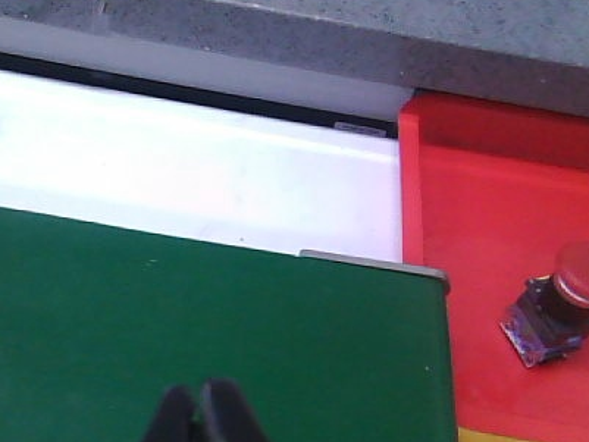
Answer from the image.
> Gust hitting the green belt @ (25, 332) on its outward-facing side: would it move right or left in the photo?
right
> In the camera's view, which way, left or right, should the red button @ (569, 292) be pushed to move it away from the gripper?
right
> To drag the red button @ (569, 292) away from the centre of the photo, which way should it be pulled, right or left?
right
> If you were aiming the camera, would you swing it left or right to put the red tray @ (495, 348) dead centre?
right
